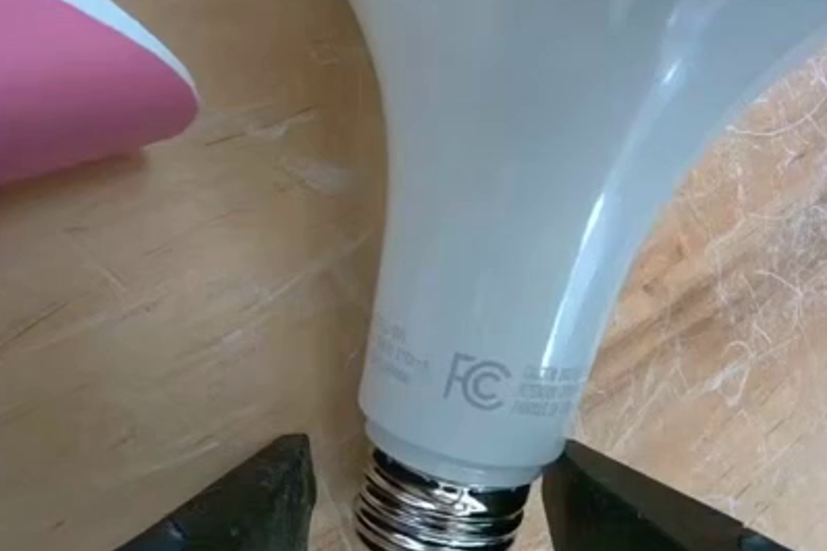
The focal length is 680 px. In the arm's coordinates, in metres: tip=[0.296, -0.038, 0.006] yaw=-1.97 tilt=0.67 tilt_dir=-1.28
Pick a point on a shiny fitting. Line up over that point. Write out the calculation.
Shiny fitting: pixel (437, 527)
Where the gripper would land: (406, 467)
Error right in the image: about -0.002 m
Error up in the image: about -0.007 m
Image right, in the arm's axes = (cos(yaw), sin(yaw)) = (cos(-1.97), sin(-1.97)) = (-0.389, -0.921)
Image up, in the arm's axes = (-sin(yaw), cos(yaw)) = (0.921, -0.389)
Move = error right * image right + error up * image up = -0.002 * (-0.389, -0.921) + (-0.007) * (0.921, -0.389) = (-0.006, 0.005) m
New position = tip + move = (0.296, -0.038) + (-0.006, 0.005) = (0.290, -0.033) m
Length of the move = sqrt((-0.006)^2 + 0.005^2) = 0.008 m
Lined up before the move (within 0.02 m)? 0.008 < 0.02, so yes
